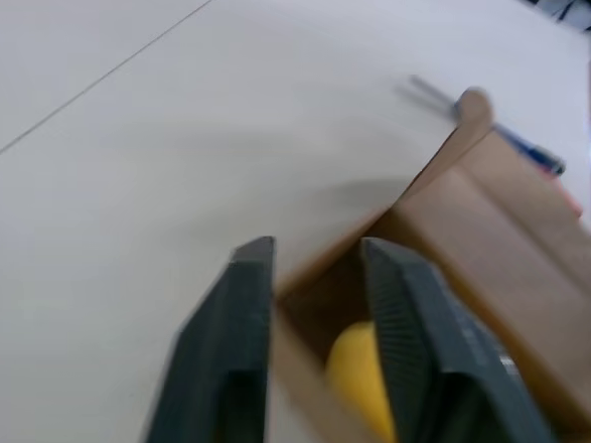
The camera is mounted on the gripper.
Q: How far away from the viewer does the spot at (147, 45) sit? (Unit: millimeters)
A: 284mm.
Q: Give the 3D distance separating the spot at (399, 413) and the spot at (147, 45). (Unit: millimeters)
A: 295mm.
Q: Estimate depth: the spot at (531, 145). (Unit: millimeters)
A: 350mm.
Q: Can you measure the spot at (531, 145) to the spot at (521, 308)? (Unit: millimeters)
A: 217mm.
Q: How much more distant than the spot at (434, 306) is the spot at (560, 302)? (Unit: millimeters)
A: 138mm.
Q: please estimate depth for the spot at (521, 308)
(Unit: millimeters)
A: 191mm.
Q: In this image, is the spot at (399, 413) over 40mm away from the camera? Reply YES or NO.
A: YES.
